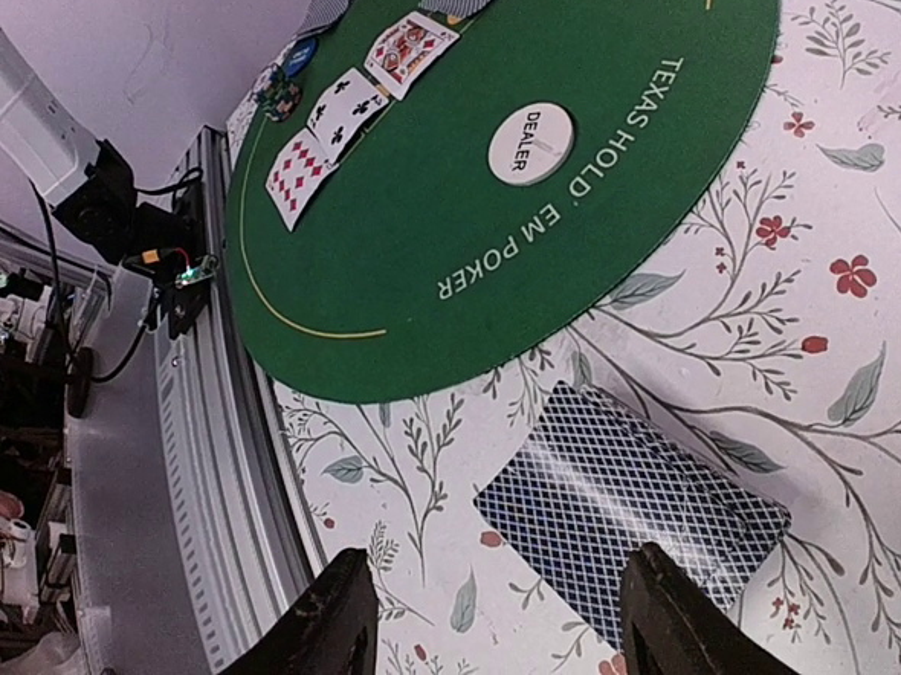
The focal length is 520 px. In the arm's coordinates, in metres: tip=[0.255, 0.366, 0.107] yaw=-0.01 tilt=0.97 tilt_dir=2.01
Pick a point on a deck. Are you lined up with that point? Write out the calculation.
Deck: at (634, 507)
Spot straight below the gripper: (621, 544)
Gap right in the image ≈ 0.005 m
Gap up in the image ≈ 0.011 m
Image right, in the arm's axes = (cos(yaw), sin(yaw)) = (cos(-0.01), sin(-0.01)) = (1.000, -0.010)
Image up, in the arm's axes = (-sin(yaw), cos(yaw)) = (0.010, 1.000)
Move = gap right * image right + gap up * image up = 0.005 * (1.000, -0.010) + 0.011 * (0.010, 1.000) = (0.005, 0.011) m
New position = tip + move = (0.255, 0.366) + (0.005, 0.011) = (0.260, 0.377) m
Distance to move = sqrt(0.005^2 + 0.011^2) = 0.012 m
Lined up (within 0.02 m)? 0.012 < 0.02, so yes
